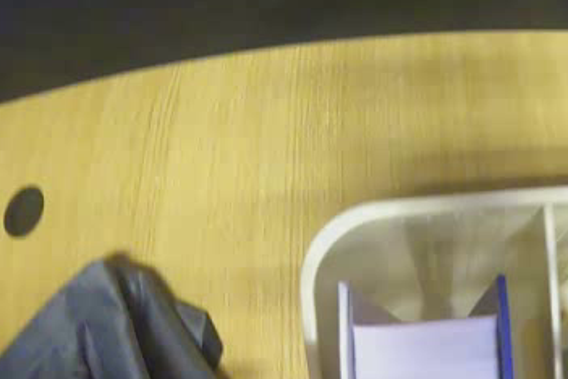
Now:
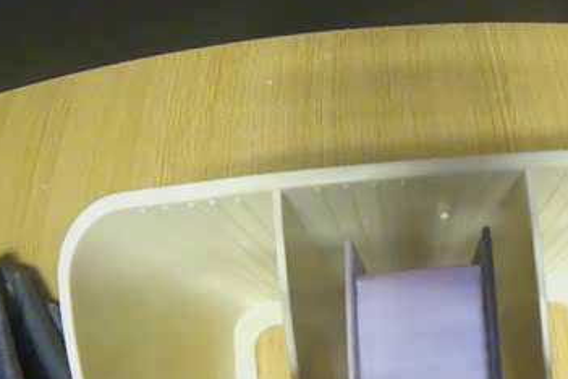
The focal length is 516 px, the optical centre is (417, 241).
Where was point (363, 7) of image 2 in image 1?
[497, 11]
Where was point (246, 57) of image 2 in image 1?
[373, 54]
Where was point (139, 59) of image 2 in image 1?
[254, 50]
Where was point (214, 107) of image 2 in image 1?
[345, 104]
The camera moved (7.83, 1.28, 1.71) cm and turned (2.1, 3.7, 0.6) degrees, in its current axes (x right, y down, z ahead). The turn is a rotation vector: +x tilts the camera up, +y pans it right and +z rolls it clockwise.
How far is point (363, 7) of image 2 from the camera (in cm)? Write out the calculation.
In image 1: (497, 11)
Lens distortion: too large to triangulate
Estimated depth ≈ 35.7 cm
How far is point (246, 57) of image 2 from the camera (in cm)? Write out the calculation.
In image 1: (373, 54)
Lens distortion: too large to triangulate
Estimated depth ≈ 39.1 cm
